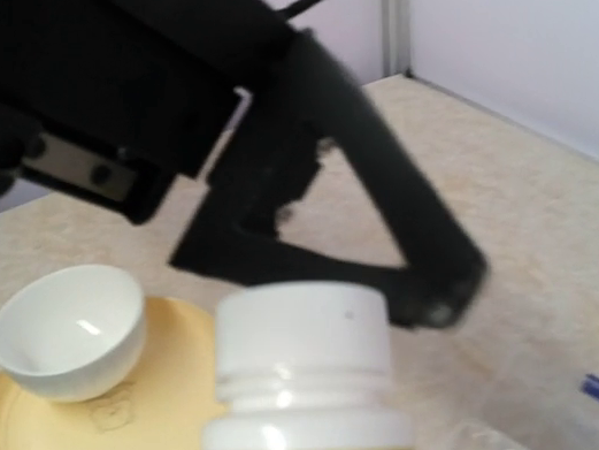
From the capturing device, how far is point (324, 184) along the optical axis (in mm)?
657

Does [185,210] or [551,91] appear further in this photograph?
[551,91]

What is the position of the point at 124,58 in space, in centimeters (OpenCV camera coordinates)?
(-3.8, -3.6, 12.1)

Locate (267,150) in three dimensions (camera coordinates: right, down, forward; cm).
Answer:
(-0.8, -1.8, 13.9)

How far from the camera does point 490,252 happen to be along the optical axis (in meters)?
0.531

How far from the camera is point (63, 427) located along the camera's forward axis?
1.326ft

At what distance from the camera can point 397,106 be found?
2.660ft

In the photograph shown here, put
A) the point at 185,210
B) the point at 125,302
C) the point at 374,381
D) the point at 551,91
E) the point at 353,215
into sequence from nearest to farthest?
the point at 374,381
the point at 125,302
the point at 353,215
the point at 185,210
the point at 551,91

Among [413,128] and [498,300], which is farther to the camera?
[413,128]

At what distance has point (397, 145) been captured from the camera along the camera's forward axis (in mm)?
117

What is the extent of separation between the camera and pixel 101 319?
0.447 m

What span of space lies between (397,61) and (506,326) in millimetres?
609

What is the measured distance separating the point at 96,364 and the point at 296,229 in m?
0.270

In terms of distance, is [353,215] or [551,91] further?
[551,91]

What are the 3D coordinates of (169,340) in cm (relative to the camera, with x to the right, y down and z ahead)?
(-10.5, 9.3, 46.5)

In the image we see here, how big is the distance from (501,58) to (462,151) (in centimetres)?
17.9

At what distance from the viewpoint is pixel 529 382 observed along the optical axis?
406 millimetres

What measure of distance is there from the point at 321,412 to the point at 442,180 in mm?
592

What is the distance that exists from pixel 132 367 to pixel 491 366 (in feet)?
0.866

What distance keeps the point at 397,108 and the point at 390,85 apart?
8.7cm

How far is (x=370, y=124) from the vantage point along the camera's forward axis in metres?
0.121

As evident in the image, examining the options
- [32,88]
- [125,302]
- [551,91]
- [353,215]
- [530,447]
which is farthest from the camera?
[551,91]

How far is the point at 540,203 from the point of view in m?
0.586
